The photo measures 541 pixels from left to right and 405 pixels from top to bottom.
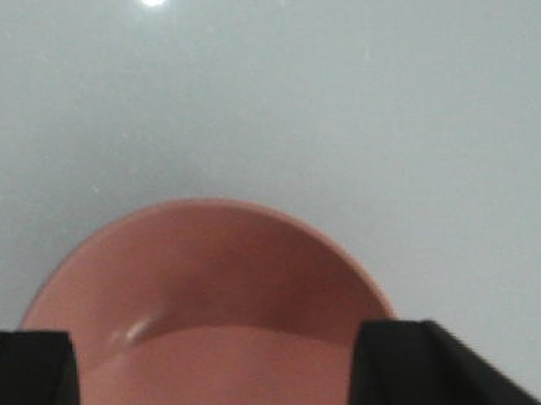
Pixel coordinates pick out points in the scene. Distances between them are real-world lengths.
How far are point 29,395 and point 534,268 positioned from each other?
0.25 metres

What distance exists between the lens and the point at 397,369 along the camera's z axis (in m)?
0.12

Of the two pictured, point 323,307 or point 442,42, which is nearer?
point 323,307

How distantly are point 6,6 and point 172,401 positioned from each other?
0.19 meters

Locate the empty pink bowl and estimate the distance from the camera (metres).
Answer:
(217, 333), 0.270 metres

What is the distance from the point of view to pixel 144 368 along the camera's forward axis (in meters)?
0.27

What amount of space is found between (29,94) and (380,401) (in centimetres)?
23.4

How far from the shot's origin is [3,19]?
0.31 m

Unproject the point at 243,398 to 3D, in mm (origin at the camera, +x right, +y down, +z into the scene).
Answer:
(-10, 73, 266)

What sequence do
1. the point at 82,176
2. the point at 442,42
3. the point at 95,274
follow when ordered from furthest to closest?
the point at 442,42 → the point at 82,176 → the point at 95,274

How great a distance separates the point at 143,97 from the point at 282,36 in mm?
67

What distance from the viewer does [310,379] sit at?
266 mm

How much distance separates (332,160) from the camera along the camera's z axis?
11.88 inches

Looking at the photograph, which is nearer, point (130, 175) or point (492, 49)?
point (130, 175)

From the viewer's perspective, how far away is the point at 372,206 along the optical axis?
29.9 cm

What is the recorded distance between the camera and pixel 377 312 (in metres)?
0.24

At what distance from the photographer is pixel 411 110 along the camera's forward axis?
310 mm

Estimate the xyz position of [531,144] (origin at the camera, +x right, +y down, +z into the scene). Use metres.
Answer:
(0.109, -0.024, 0.310)
